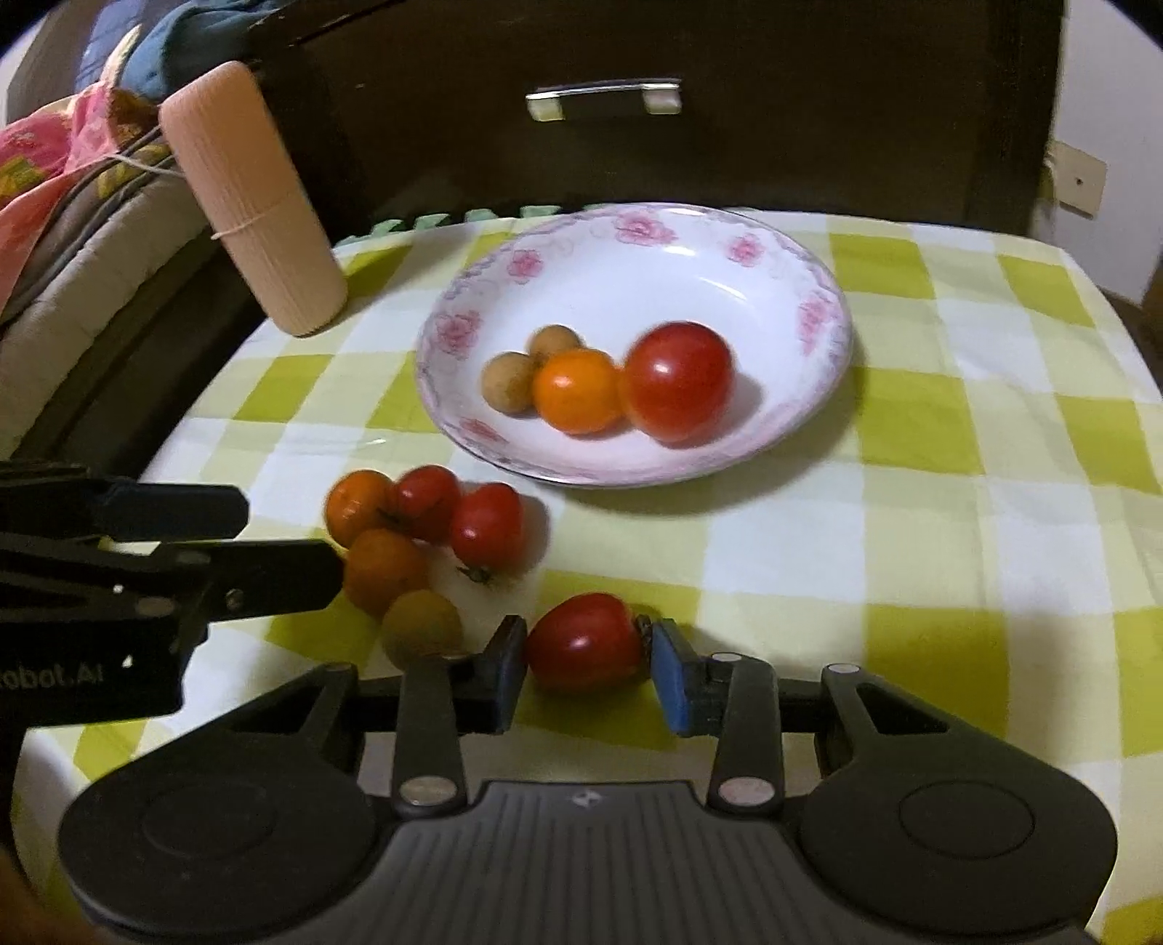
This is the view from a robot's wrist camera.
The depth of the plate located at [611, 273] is 26cm.
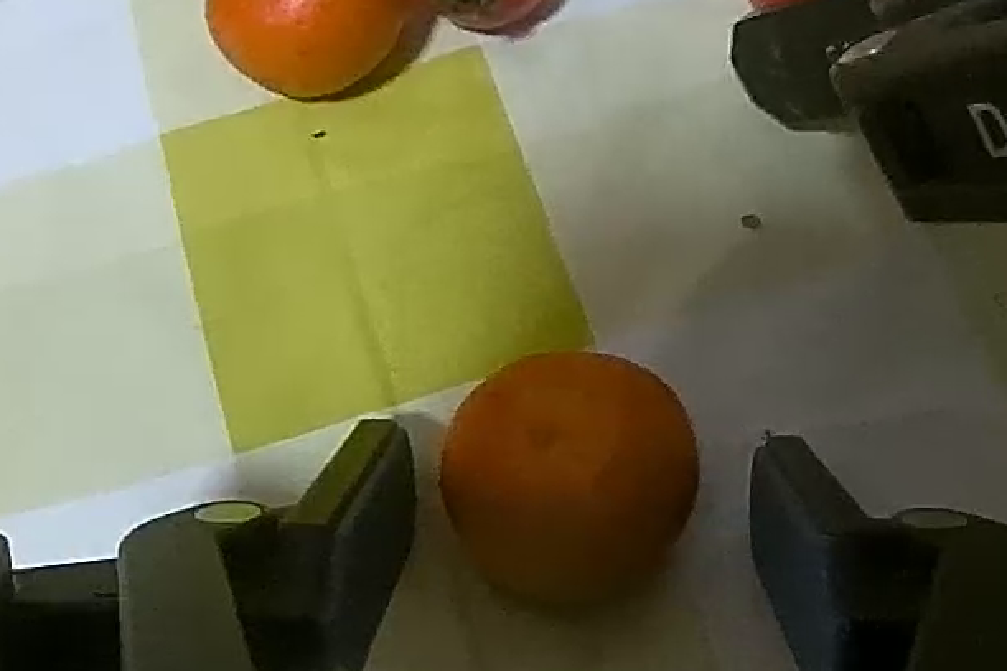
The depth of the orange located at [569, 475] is 14cm.
